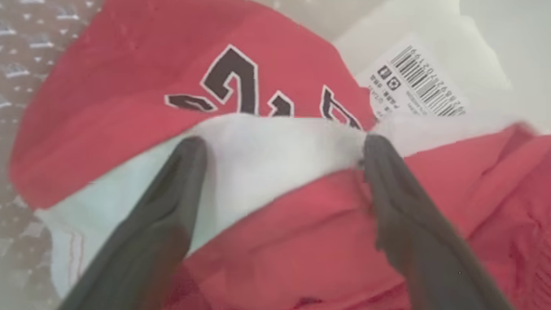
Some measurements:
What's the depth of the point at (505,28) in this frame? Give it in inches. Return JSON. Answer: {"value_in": 6.4}
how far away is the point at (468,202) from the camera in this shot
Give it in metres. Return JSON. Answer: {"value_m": 0.133}
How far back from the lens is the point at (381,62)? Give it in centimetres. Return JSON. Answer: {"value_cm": 16.7}
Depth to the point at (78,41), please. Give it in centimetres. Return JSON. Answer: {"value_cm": 12.4}
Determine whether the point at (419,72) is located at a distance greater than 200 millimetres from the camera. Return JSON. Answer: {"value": false}
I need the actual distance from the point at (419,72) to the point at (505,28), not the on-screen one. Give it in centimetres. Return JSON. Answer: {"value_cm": 4.3}
